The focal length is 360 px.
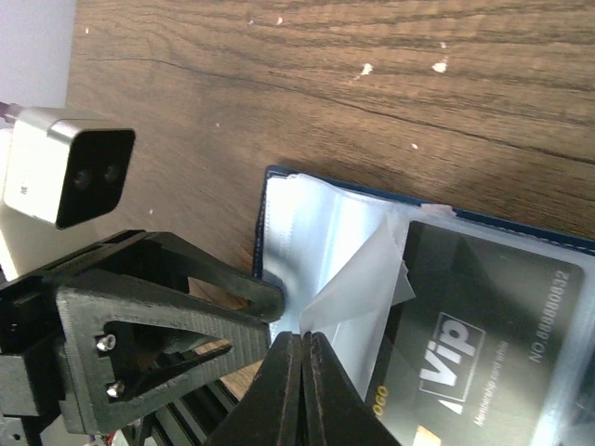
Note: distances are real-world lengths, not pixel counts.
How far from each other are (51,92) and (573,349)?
2.007ft

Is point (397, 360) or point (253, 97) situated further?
point (253, 97)

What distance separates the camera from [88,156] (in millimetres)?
137

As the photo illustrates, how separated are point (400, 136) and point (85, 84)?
40.5 cm

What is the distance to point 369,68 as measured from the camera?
6.16 inches

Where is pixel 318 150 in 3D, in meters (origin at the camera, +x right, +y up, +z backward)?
(0.011, 0.035, -0.176)

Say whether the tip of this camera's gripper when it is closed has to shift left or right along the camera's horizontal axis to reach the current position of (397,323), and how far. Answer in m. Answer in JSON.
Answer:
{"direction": "right", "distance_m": 0.036}

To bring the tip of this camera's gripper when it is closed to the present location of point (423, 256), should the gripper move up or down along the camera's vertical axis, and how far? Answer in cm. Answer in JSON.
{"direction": "up", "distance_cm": 2.3}

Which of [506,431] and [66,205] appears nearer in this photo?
[506,431]

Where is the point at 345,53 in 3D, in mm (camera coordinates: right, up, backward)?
(23, 77, -165)

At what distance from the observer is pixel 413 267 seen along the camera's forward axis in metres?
0.13

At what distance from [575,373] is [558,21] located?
0.339 feet

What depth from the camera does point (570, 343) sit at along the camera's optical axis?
96mm

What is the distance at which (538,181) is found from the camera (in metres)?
0.11

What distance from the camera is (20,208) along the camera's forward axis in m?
0.13

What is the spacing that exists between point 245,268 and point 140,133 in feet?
0.58

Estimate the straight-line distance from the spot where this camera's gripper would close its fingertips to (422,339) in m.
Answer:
0.05

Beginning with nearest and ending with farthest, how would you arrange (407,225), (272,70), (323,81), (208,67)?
(407,225), (323,81), (272,70), (208,67)

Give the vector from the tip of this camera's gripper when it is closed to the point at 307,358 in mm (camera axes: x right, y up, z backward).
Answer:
(1, 5, 15)

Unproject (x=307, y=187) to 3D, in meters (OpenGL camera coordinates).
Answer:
(0.005, 0.016, -0.162)

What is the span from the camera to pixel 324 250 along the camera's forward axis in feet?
0.53

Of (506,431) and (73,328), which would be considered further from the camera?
(73,328)

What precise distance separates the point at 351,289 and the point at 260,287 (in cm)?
5.2

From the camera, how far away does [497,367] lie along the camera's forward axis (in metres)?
0.11

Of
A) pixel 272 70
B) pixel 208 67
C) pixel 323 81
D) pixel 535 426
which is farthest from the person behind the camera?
pixel 208 67

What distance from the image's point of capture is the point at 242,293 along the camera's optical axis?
0.595 ft
